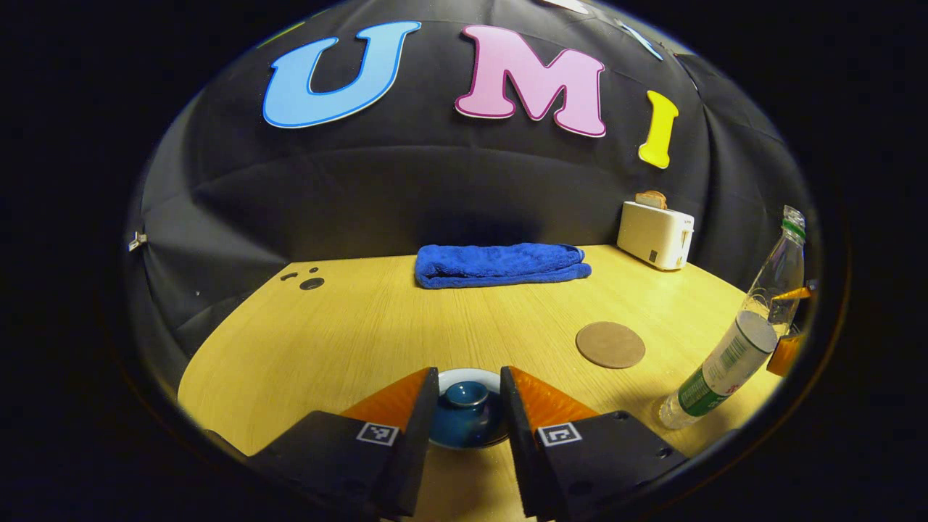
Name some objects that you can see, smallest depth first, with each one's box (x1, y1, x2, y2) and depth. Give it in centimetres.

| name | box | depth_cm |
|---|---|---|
| blue bowl | [430, 381, 508, 449] | 10.9 |
| round brown coaster | [576, 321, 645, 368] | 24.5 |
| white toaster | [616, 202, 695, 270] | 44.3 |
| blue towel | [415, 243, 592, 289] | 44.8 |
| bread slice | [634, 190, 668, 210] | 45.8 |

